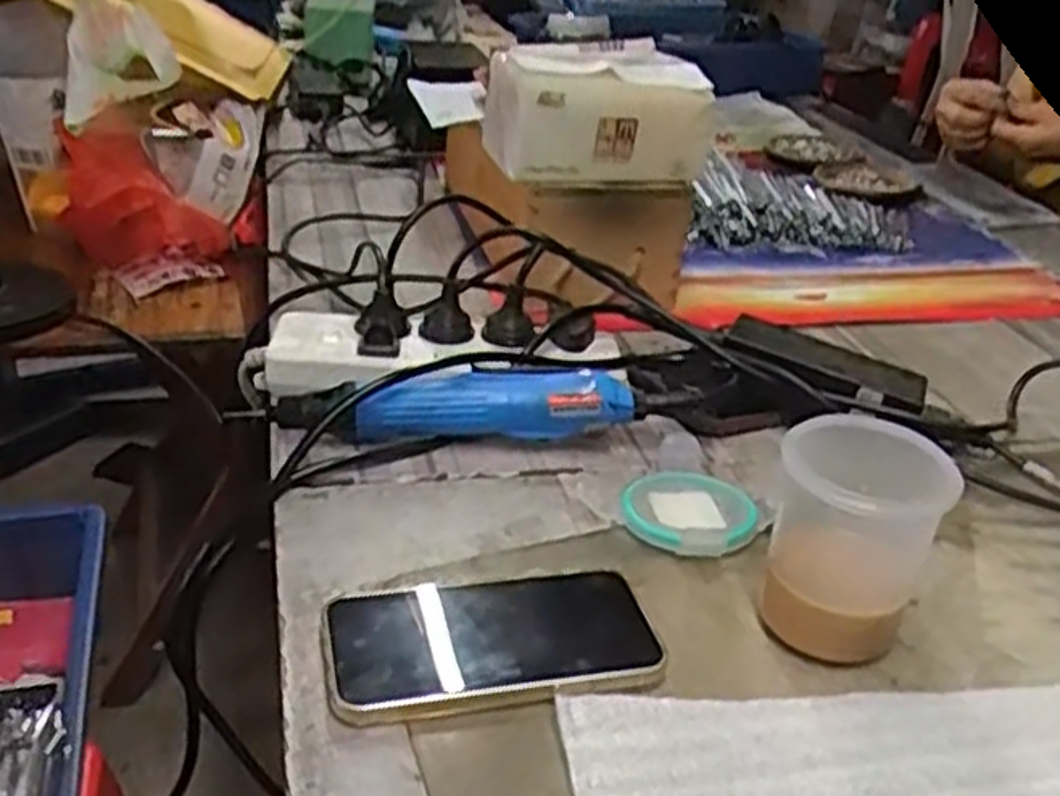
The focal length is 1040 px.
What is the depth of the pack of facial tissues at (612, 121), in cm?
76.6
